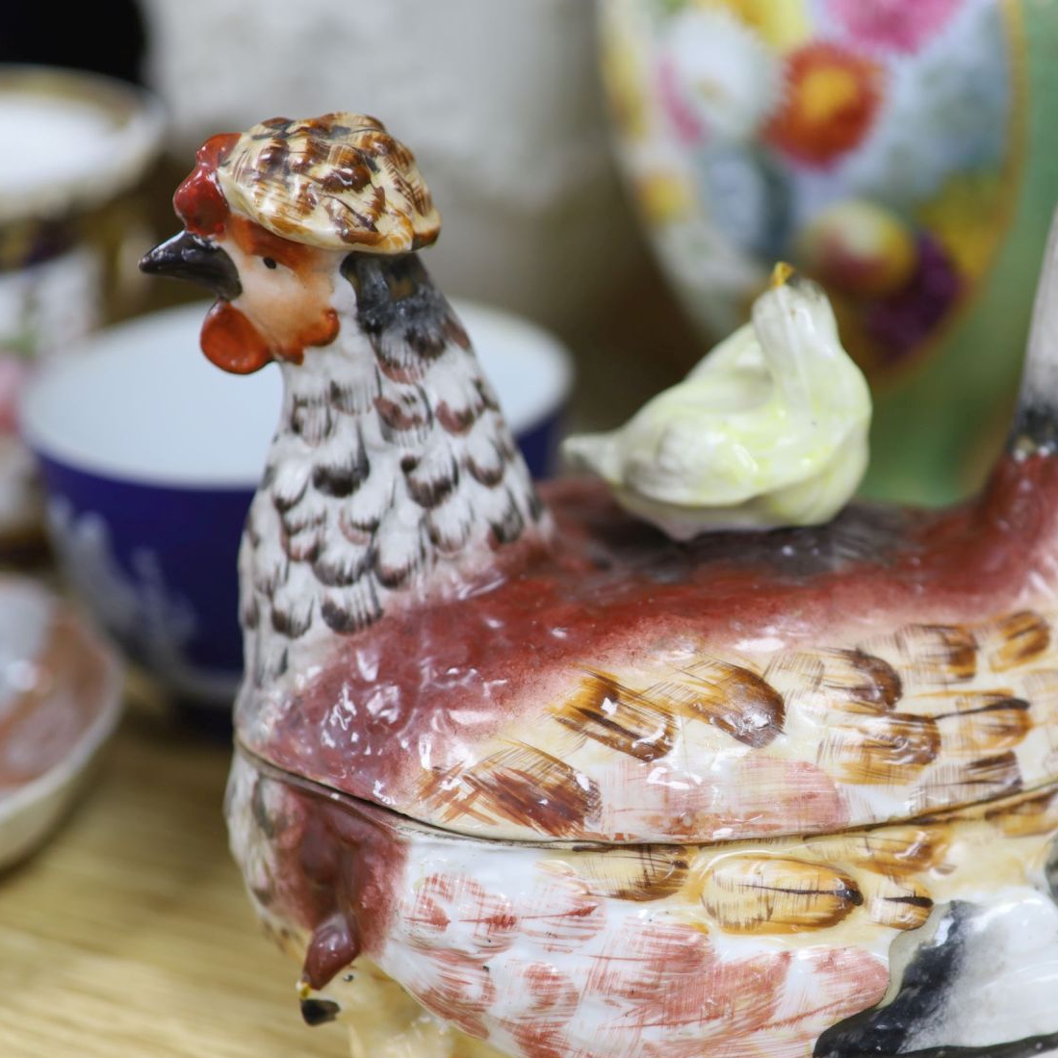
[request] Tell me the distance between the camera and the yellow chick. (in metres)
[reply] approximately 0.40 metres
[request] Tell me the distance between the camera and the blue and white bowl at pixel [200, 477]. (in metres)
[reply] approximately 0.51 metres
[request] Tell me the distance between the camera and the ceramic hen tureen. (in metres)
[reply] approximately 0.38 metres
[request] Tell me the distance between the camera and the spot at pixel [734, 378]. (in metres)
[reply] approximately 0.41 metres
